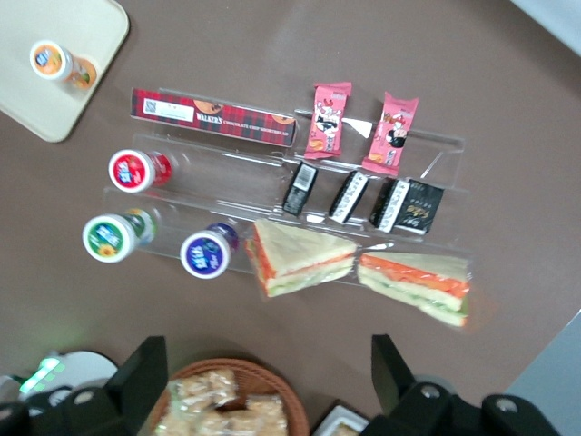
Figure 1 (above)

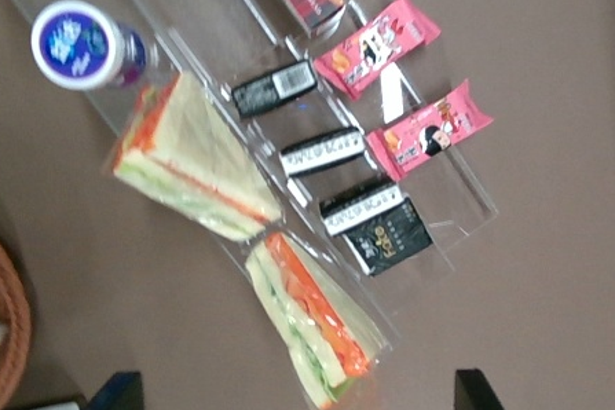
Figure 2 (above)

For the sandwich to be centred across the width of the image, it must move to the right.
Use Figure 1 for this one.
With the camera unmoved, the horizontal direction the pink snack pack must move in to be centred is left.
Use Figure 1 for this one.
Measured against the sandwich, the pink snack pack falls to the right in the image.
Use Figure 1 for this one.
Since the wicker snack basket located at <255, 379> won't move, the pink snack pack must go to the left in the image to meet it.
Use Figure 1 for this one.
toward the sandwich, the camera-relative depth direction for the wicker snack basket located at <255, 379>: closer
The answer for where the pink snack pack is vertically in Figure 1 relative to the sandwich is up.
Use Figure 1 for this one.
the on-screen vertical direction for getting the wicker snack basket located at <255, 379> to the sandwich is up
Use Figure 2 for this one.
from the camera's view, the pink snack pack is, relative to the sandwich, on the right.
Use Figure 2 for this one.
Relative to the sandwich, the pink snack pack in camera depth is farther.
